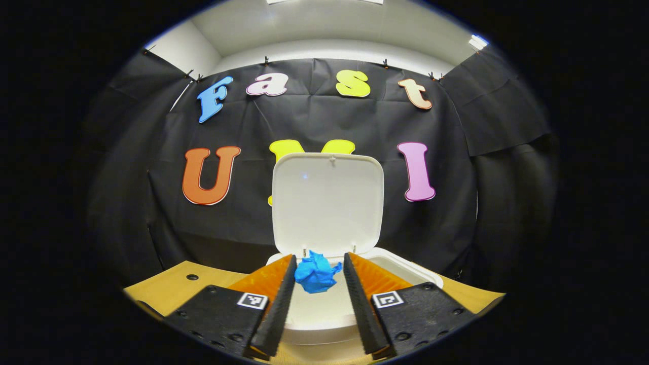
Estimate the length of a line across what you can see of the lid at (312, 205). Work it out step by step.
Actual size: about 17.9 cm
Edge pixels: (272, 205), (383, 205)
Size in pixels = 383 - 272 = 111 px
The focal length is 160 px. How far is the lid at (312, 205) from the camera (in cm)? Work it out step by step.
Depth = focal length * actual size / size in pixels = 160 * 17.9 / 111 = 25.8 cm
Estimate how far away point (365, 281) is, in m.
0.091
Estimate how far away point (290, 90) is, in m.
0.620
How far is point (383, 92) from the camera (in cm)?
66.5
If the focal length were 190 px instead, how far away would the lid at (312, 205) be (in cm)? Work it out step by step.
Depth = focal length * actual size / size in pixels = 190 * 17.9 / 111 = 30.6 cm
